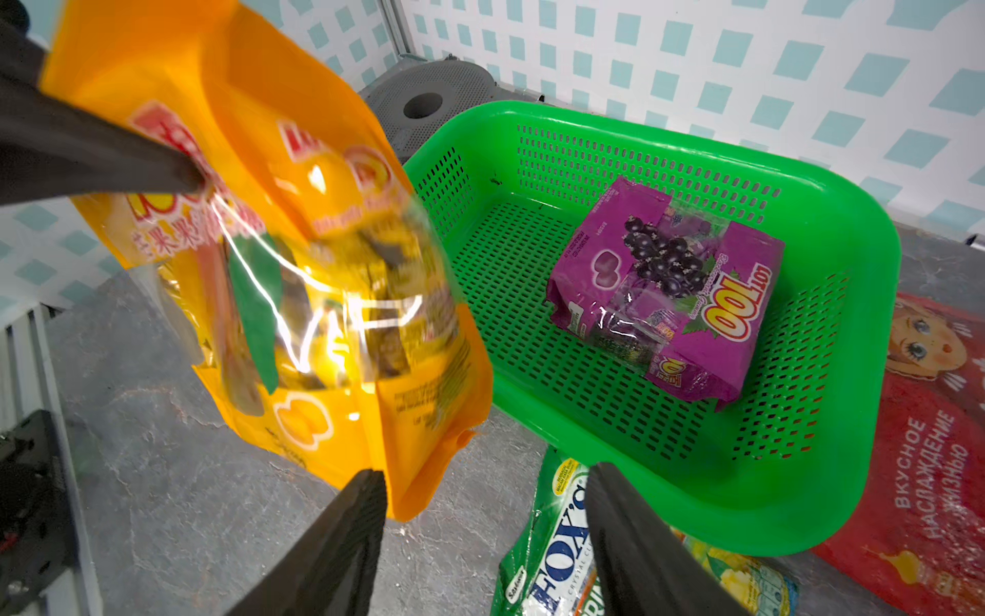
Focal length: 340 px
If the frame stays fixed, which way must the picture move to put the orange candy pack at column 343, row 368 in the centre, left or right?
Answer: Right
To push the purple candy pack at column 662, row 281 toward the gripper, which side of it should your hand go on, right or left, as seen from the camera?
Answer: Right
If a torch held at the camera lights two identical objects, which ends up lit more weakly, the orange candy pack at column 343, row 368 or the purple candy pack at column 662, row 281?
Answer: The purple candy pack
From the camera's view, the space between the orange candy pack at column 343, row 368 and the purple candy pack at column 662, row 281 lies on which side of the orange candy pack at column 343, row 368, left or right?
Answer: Right
